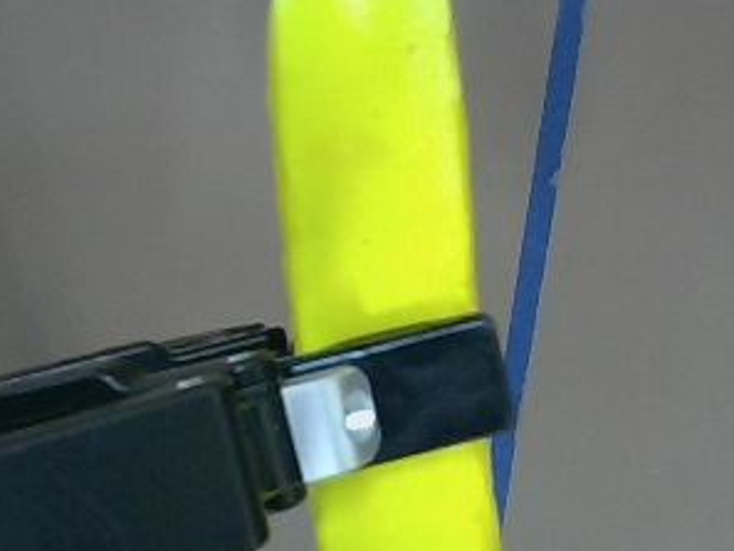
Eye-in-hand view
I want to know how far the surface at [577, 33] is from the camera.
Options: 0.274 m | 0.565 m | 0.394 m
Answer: 0.394 m
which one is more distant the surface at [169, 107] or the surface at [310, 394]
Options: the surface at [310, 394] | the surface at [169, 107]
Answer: the surface at [169, 107]
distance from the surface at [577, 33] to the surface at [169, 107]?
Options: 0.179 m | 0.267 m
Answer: 0.179 m
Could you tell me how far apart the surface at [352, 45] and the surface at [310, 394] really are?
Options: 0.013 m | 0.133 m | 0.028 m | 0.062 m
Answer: 0.062 m
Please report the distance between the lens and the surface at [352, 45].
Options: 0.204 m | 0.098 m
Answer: 0.204 m
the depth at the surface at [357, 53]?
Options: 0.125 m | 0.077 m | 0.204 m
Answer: 0.204 m
